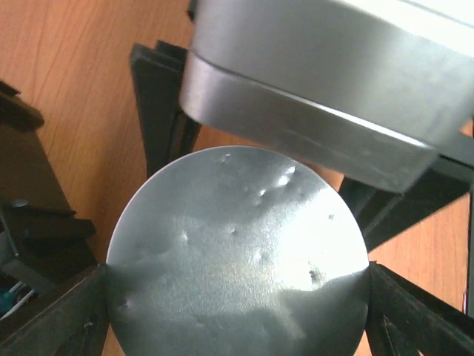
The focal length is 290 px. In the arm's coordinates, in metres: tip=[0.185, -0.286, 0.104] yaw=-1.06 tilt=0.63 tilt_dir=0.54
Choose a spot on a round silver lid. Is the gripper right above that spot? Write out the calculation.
Round silver lid: at (238, 255)
Spot straight below the gripper: (236, 284)
Offset right in the picture ≈ 0.001 m
Offset up in the picture ≈ 0.010 m
Picture right, in the arm's axes = (cos(yaw), sin(yaw)) = (cos(-1.06), sin(-1.06)) = (0.489, -0.872)
Picture up, in the arm's axes = (-sin(yaw), cos(yaw)) = (0.872, 0.489)
Move = offset right × picture right + offset up × picture up = 0.001 × (0.489, -0.872) + 0.010 × (0.872, 0.489) = (0.009, 0.004) m
Goal = tip + move = (0.185, -0.286) + (0.009, 0.004) = (0.194, -0.282) m
Distance to move = √(0.009² + 0.004²) = 0.010 m
Lined up (within 0.02 m)? 0.010 < 0.02, so yes
